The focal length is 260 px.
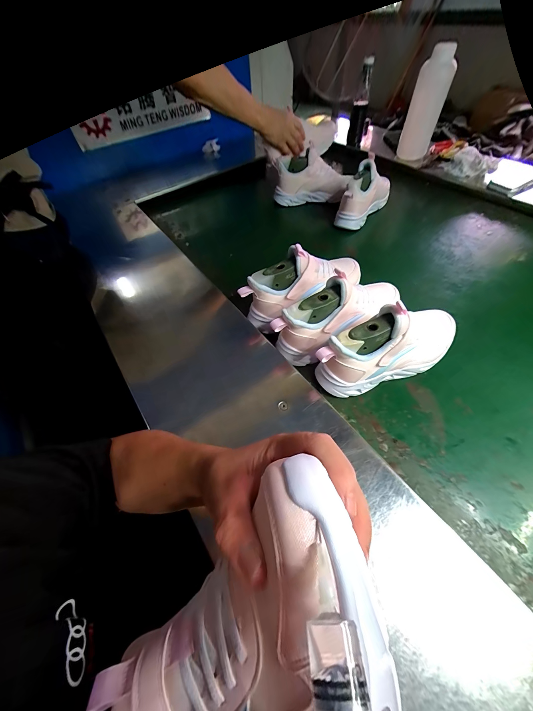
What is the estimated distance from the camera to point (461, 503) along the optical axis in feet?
1.090

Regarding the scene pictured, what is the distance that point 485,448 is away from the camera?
368mm

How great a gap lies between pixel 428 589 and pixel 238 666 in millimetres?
250

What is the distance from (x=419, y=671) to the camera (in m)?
0.235

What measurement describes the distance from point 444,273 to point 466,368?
0.818 feet

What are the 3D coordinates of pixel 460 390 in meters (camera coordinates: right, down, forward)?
(0.312, 0.056, 0.417)

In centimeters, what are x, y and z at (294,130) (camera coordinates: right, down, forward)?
(7.4, -59.0, 67.8)

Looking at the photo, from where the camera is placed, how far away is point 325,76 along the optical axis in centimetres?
103.7

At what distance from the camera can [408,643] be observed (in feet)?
0.806

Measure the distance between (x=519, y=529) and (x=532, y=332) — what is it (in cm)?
34.3

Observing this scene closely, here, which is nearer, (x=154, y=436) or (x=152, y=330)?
(x=154, y=436)

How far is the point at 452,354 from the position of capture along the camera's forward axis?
0.452 metres

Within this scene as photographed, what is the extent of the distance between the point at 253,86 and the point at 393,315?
1073 mm

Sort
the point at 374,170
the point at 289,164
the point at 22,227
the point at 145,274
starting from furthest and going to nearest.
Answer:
the point at 145,274, the point at 289,164, the point at 374,170, the point at 22,227

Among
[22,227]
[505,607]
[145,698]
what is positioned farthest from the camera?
[22,227]

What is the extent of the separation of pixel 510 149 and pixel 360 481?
9.175 ft

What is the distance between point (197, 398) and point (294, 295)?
0.853 meters

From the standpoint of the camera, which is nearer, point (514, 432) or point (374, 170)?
point (514, 432)

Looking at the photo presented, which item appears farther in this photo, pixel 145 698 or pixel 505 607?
pixel 505 607

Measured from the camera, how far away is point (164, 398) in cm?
114.8

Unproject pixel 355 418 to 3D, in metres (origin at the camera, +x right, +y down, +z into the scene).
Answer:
(0.140, 0.099, 0.406)

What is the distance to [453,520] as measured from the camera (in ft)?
1.061

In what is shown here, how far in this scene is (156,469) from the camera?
257 millimetres
